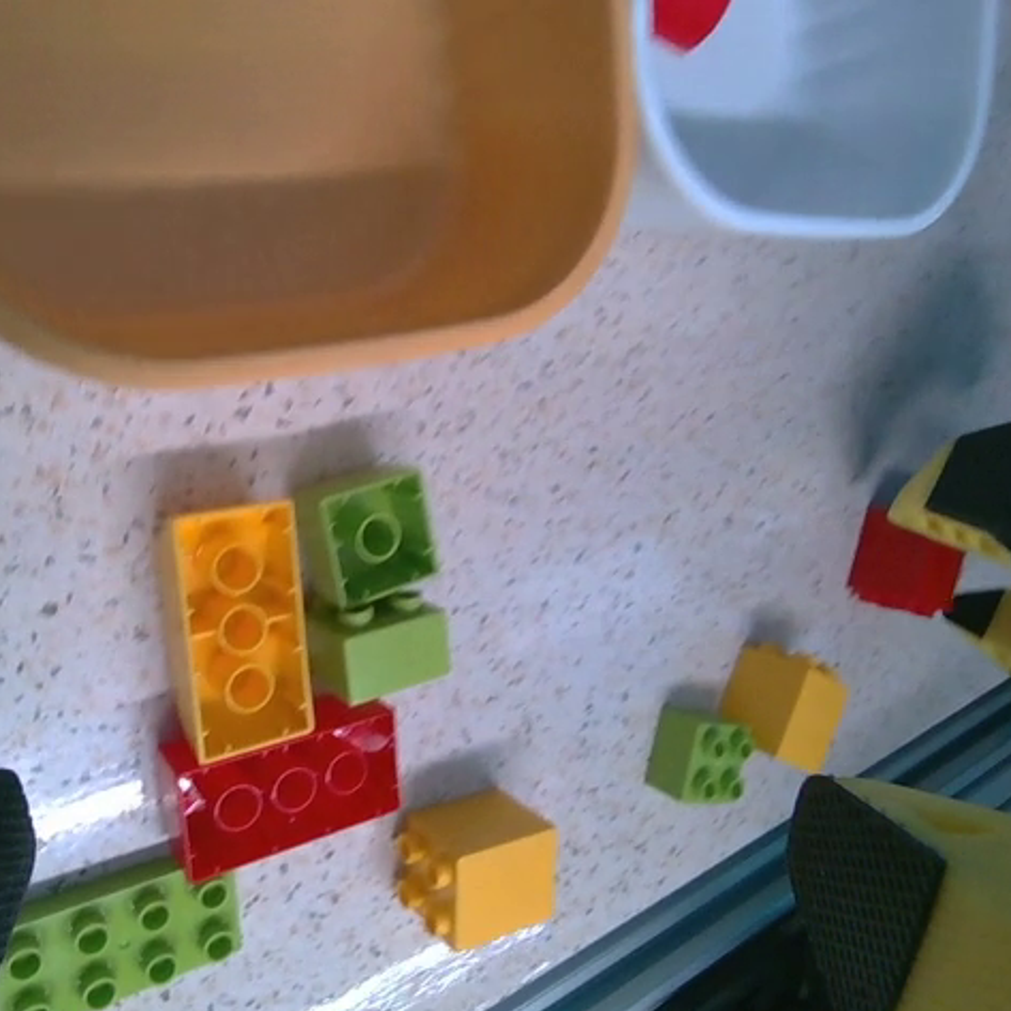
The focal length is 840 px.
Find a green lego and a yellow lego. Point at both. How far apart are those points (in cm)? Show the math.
Green lego: pixel (700, 753), depth ≈ 31.5 cm
Yellow lego: pixel (475, 856), depth ≈ 24.8 cm
Difference in the image plane ≈ 9.2 cm
Depth difference = 31.5 - 24.8 = 6.7 cm
Straight-line distance = √(difference in the image plane² + depth difference²) = √(9.2² + 6.7²) = 11.4 cm
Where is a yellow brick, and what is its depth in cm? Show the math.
Location: (785, 695)
Opposite edges: (730, 681), (836, 725)
Apparent span = √((836 - 730)² + (725 - 681)²) = 115 px
True span ≈ 4.4 cm
Depth = focal length × true span / apparent span = 840 × 4.4 / 115 = 32.1 cm
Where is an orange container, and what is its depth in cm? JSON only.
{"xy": [176, 193], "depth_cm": 20.7}
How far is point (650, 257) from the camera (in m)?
0.29
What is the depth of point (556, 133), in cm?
20.9
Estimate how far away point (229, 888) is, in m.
0.23
